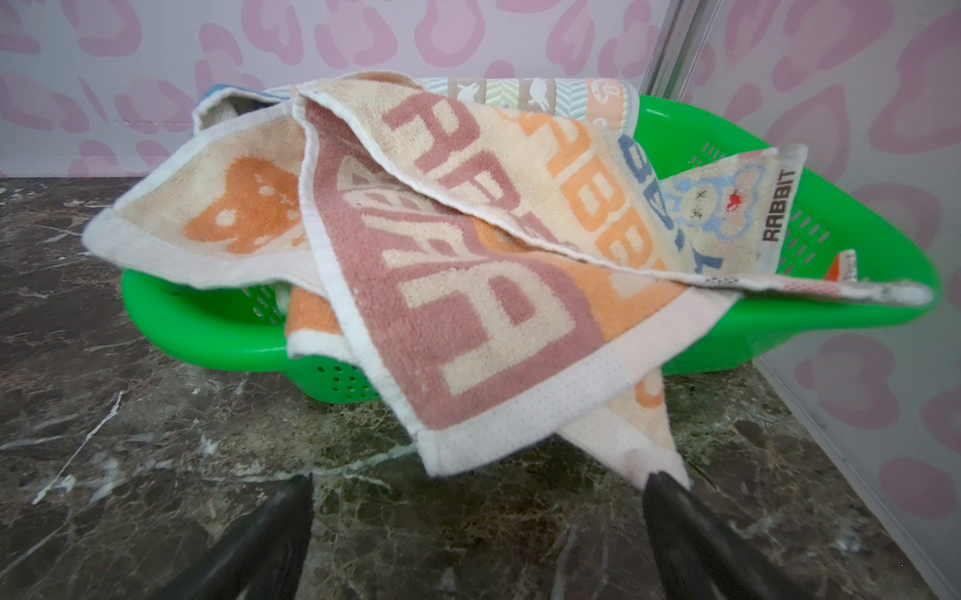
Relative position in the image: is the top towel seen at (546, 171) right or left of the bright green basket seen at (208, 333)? Right.
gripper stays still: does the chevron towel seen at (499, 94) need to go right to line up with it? No.
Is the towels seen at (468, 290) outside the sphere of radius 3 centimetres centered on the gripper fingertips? Yes.
